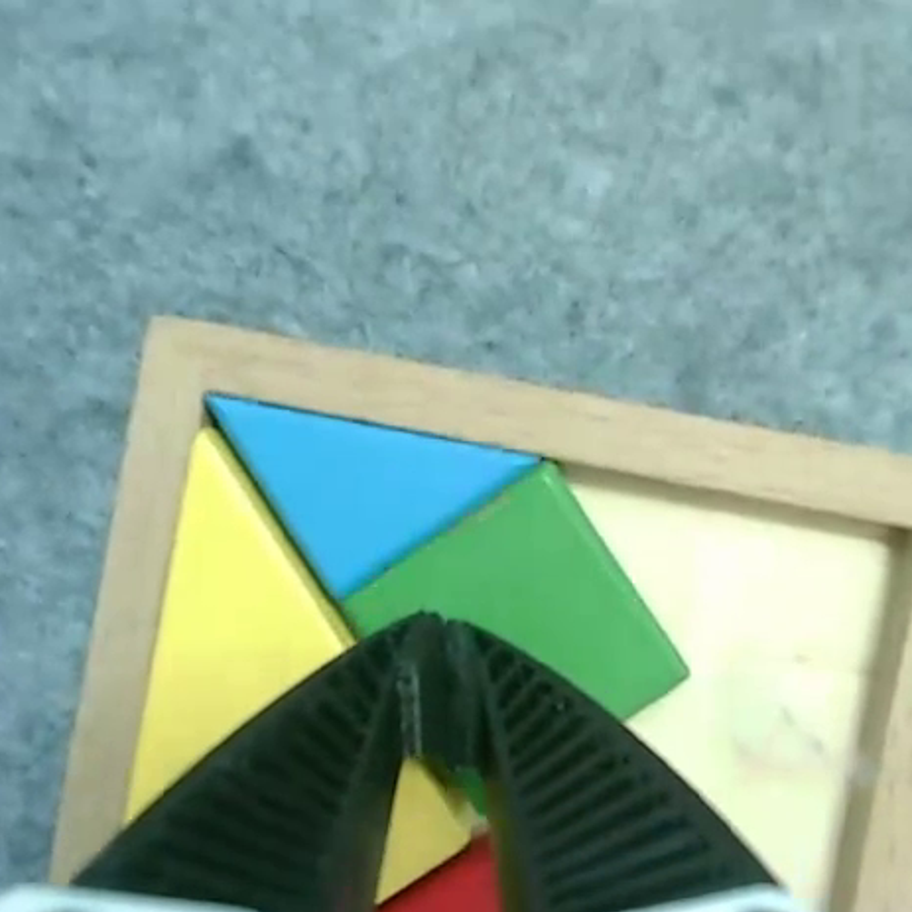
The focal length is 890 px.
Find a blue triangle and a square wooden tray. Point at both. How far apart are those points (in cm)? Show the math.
Blue triangle: at (357, 491), depth ~ 12.7 cm
Square wooden tray: at (814, 570), depth ~ 12.8 cm
Gap across the image ~ 6.7 cm
Depth gap = 12.8 - 12.7 = 0.1 cm
Straight-line distance = sqrt(gap across the image**2 + depth gap**2) = sqrt(6.7**2 + 0.1**2) = 6.7 cm
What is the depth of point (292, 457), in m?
0.128
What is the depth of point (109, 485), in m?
0.140
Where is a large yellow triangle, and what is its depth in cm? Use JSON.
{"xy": [249, 625], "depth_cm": 13.0}
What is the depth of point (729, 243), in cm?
13.0
